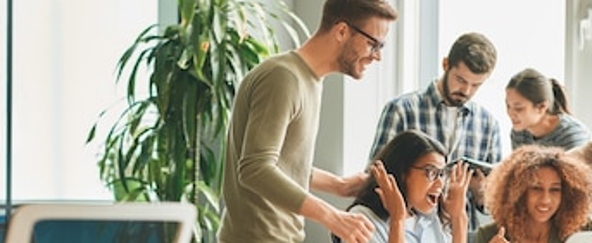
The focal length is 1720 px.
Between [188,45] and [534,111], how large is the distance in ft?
5.71

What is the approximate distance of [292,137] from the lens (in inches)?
203

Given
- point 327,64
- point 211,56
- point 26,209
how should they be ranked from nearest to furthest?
point 26,209 < point 327,64 < point 211,56

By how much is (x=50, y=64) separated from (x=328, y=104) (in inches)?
53.5

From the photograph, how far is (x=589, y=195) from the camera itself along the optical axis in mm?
5354

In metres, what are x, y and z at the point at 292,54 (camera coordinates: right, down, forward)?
(-0.01, -0.20, 5.22)

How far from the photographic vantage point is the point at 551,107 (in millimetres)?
6711

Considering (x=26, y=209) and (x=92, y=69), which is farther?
(x=92, y=69)

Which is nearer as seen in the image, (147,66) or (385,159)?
(385,159)

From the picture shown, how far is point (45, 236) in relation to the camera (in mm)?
2757

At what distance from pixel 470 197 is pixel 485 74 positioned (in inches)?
22.7

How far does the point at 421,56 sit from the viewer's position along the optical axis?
8686 mm

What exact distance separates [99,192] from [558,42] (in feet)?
7.62

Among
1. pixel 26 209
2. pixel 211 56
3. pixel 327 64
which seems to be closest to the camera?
pixel 26 209

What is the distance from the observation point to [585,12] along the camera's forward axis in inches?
308

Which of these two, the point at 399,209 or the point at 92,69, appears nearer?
the point at 399,209

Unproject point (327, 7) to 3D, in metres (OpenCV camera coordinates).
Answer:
(0.10, -0.35, 5.32)

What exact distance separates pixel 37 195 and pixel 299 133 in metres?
3.20

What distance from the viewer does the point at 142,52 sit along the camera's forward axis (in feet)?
26.3

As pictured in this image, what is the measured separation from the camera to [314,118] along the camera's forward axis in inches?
207

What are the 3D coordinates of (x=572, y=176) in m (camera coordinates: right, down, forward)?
(0.87, 0.17, 5.43)

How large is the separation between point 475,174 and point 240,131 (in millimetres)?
1985

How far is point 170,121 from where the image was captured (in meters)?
7.72
